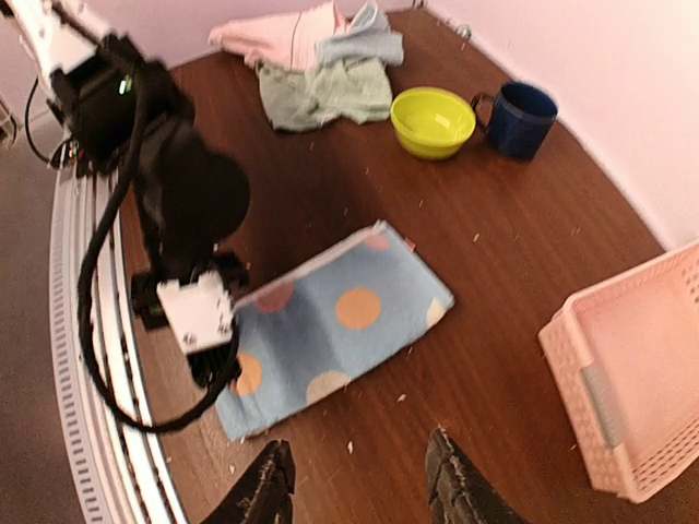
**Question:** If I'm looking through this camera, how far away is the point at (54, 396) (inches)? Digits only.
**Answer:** 12.5

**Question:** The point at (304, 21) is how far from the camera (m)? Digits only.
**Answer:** 0.557

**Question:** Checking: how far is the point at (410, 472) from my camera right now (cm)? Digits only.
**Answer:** 30.6

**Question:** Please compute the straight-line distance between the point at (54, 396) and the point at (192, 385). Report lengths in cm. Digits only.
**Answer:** 19.6

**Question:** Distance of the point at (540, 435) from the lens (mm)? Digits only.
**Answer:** 317

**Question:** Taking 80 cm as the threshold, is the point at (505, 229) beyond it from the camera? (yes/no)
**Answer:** no

